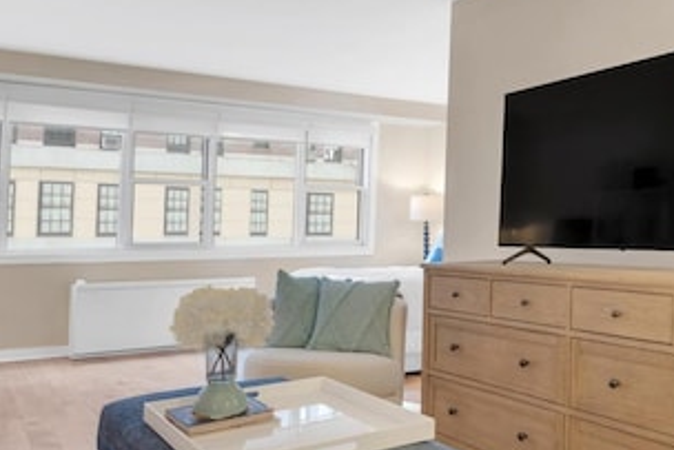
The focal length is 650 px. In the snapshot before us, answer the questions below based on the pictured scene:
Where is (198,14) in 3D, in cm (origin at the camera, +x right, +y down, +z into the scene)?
(-86, -132, 409)

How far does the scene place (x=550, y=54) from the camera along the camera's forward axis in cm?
312

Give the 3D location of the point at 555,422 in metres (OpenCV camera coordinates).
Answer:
(0.79, 0.72, 2.32)

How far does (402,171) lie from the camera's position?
7089 mm

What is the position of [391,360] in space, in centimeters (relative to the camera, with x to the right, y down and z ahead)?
(28, 69, 330)

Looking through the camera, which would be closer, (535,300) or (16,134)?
(535,300)

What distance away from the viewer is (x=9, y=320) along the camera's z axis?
516cm

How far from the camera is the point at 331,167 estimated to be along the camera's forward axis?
676 centimetres

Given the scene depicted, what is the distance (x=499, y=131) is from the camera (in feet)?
11.2

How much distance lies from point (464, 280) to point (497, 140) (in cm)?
101

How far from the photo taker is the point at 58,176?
549cm

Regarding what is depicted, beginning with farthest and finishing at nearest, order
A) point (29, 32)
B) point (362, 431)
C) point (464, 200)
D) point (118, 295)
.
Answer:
point (118, 295) → point (29, 32) → point (464, 200) → point (362, 431)

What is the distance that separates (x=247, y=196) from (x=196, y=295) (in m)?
4.53

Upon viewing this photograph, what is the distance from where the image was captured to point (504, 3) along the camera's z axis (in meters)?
3.39

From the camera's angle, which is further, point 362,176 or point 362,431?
point 362,176

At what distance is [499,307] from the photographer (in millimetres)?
2565

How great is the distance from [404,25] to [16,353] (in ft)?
12.7

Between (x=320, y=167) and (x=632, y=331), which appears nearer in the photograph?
(x=632, y=331)

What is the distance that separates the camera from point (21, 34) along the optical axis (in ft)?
15.0

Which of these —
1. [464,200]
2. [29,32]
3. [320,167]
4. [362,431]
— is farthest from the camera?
[320,167]

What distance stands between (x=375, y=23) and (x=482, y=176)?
1362mm

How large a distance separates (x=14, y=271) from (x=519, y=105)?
4165 mm

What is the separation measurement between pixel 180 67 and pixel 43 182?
149 cm
